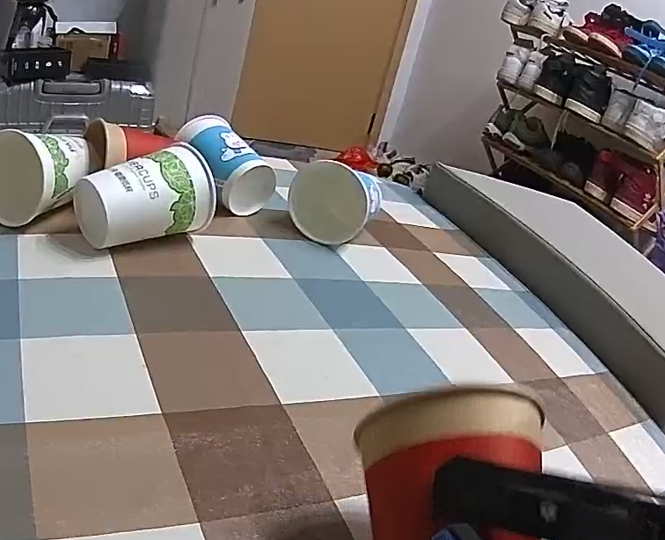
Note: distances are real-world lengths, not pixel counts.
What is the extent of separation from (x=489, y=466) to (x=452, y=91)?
239.8cm

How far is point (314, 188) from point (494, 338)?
194 mm

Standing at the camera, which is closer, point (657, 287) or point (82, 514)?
point (82, 514)

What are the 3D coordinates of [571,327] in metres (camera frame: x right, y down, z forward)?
(0.247, 0.046, 0.515)

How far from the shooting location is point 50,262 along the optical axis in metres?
0.318

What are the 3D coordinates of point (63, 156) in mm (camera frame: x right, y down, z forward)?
(-188, -90, 355)

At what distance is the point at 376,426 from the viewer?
6.83 inches

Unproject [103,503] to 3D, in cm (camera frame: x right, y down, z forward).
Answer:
(-8.7, 9.0, 18.1)

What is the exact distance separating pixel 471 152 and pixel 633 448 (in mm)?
2018

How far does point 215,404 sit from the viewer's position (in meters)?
0.255

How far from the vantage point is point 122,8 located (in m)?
1.813

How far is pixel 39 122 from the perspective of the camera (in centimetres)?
126.3

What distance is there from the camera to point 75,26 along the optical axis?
1568mm

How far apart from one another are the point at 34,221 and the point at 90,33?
1.452 metres

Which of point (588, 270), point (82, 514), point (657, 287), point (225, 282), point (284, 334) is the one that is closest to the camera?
point (82, 514)

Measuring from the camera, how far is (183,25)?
5.022ft

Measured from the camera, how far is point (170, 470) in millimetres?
209

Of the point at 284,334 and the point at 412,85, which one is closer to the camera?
the point at 284,334

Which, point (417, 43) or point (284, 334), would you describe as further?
point (417, 43)

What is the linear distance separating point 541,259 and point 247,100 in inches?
75.22

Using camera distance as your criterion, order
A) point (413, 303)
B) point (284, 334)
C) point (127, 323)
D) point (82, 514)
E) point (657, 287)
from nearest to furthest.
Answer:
point (82, 514), point (127, 323), point (284, 334), point (413, 303), point (657, 287)

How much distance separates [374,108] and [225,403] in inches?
96.39

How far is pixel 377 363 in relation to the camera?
33.7 centimetres
